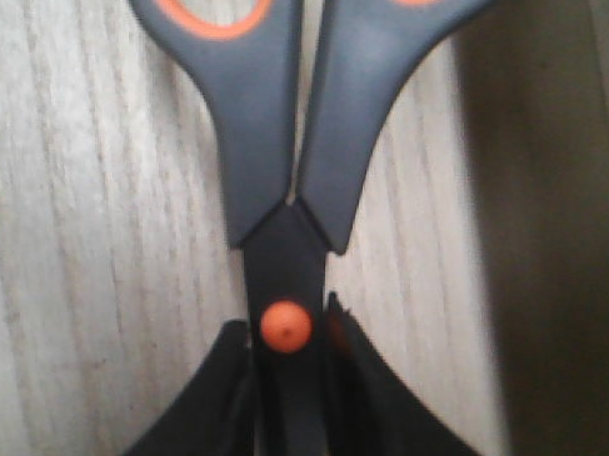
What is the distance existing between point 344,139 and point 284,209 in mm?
16

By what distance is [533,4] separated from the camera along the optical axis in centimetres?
14.0

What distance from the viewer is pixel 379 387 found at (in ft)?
0.290

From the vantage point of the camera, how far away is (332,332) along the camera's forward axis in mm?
108

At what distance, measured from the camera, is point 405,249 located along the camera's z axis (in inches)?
6.78

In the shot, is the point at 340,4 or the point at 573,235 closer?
the point at 340,4

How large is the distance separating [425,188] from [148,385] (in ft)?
0.297

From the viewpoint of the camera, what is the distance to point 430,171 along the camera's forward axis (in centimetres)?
17.5

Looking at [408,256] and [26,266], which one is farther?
[408,256]

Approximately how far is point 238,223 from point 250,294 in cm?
1.3

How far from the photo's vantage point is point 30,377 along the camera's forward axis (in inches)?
5.43

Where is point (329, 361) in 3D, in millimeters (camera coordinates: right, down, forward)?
(4, 22, 104)

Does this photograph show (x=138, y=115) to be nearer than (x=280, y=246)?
No

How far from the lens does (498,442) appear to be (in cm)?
17.9

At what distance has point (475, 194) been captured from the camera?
17.0cm

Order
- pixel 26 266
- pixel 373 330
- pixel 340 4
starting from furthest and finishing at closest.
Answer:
pixel 373 330 > pixel 26 266 > pixel 340 4

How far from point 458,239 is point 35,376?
4.53 inches

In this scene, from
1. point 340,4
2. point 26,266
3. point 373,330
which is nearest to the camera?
point 340,4

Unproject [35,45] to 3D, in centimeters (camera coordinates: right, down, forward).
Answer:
(-6.2, -4.2, 14.0)

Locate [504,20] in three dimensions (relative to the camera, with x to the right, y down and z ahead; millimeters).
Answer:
(48, -50, 149)

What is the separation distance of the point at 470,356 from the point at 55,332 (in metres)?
0.111

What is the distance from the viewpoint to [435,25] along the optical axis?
0.295 ft

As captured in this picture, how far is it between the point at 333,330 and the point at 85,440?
7.3cm
